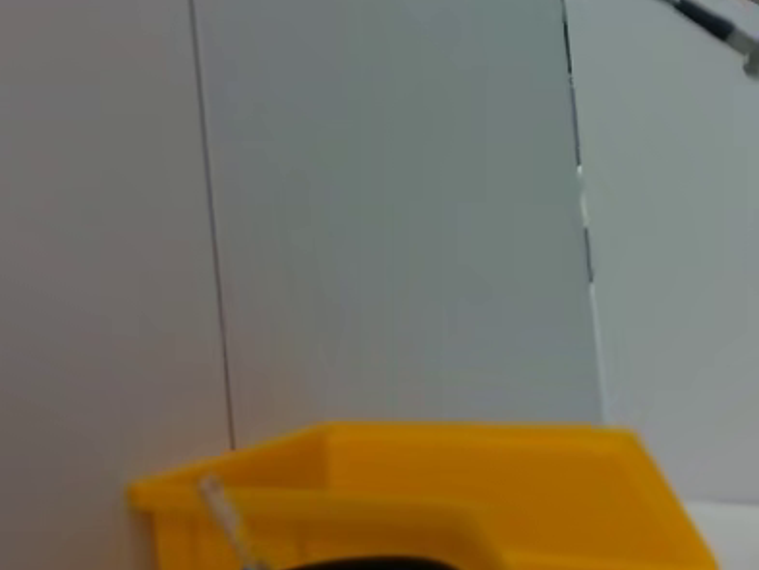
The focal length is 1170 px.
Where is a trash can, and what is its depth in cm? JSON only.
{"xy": [487, 489], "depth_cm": 57.1}
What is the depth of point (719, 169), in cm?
86.3
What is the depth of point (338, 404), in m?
0.651
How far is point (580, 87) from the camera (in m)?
0.917
